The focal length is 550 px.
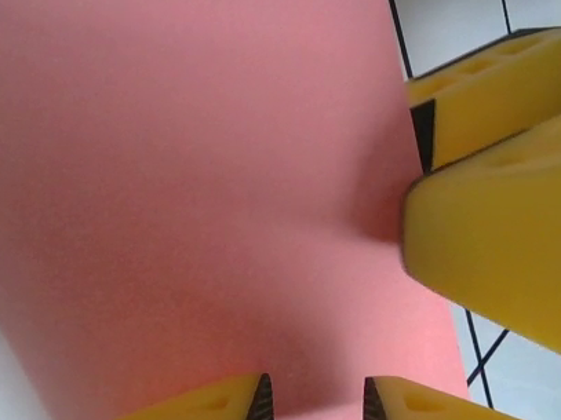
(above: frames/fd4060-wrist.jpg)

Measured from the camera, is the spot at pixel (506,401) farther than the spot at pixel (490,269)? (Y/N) Y
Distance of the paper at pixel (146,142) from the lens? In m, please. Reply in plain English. 0.089 m from the camera.
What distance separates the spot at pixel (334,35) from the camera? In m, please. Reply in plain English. Its depth is about 0.095 m.
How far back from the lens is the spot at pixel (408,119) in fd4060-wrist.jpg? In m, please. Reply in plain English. About 0.101 m from the camera.
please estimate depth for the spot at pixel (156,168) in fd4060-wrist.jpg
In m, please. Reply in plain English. About 0.090 m.
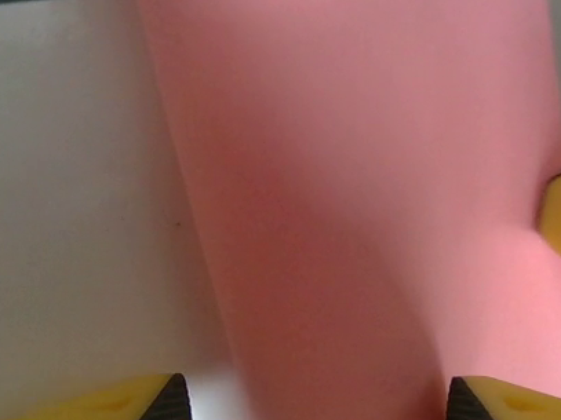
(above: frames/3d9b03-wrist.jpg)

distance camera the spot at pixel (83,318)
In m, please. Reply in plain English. Maybe 0.092 m.
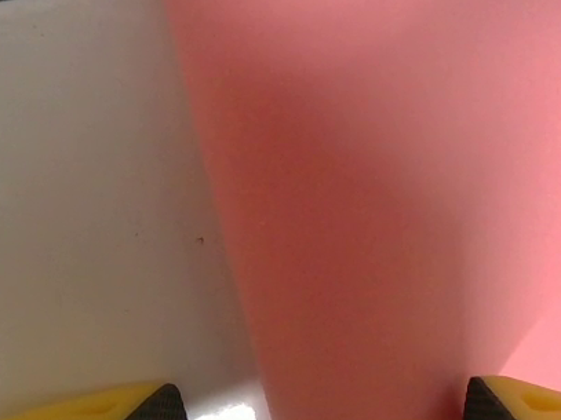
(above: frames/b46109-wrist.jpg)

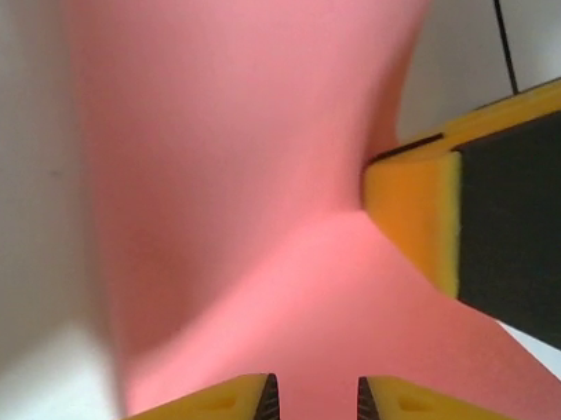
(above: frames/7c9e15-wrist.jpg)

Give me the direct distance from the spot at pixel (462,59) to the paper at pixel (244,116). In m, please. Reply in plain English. Estimated: 0.085 m.
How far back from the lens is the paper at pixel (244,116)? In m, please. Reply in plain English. It's 0.132 m away.
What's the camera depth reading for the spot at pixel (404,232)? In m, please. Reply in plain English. Somewhere near 0.135 m.
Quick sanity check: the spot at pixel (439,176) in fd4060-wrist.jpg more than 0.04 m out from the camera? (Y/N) Y
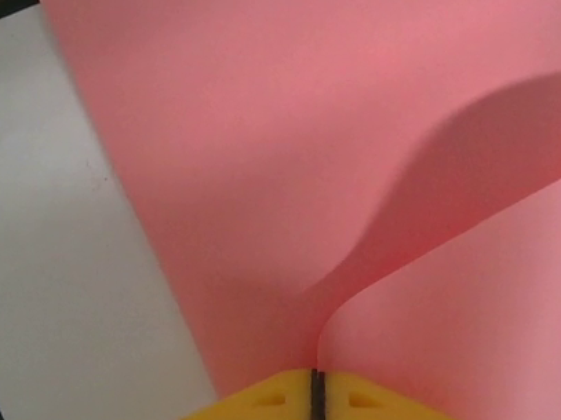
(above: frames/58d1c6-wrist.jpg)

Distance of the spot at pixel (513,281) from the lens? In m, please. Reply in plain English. Estimated at 0.101 m.
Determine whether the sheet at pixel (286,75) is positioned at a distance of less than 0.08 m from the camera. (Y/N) N
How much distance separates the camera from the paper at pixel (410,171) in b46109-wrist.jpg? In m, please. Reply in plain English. It's 0.095 m away.
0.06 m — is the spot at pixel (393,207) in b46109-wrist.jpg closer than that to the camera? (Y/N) N
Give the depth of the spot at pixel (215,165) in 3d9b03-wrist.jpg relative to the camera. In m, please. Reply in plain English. The depth is 0.093 m.
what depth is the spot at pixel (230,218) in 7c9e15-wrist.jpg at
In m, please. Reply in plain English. That's 0.130 m.
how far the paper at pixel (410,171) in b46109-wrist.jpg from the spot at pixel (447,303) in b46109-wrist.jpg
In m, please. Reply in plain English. Around 0.027 m.
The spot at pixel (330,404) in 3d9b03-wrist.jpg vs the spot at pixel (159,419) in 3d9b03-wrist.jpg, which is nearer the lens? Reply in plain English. It's the spot at pixel (159,419) in 3d9b03-wrist.jpg.
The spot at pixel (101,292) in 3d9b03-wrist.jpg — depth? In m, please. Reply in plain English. Its depth is about 0.093 m.
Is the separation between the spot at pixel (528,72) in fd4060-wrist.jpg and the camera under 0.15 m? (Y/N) Y
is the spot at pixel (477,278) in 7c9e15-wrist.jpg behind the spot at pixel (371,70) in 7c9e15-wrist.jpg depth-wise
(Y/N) N
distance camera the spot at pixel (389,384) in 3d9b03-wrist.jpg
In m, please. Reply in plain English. About 0.107 m from the camera.
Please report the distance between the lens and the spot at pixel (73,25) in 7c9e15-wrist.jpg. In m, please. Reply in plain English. Roughly 0.111 m from the viewpoint.
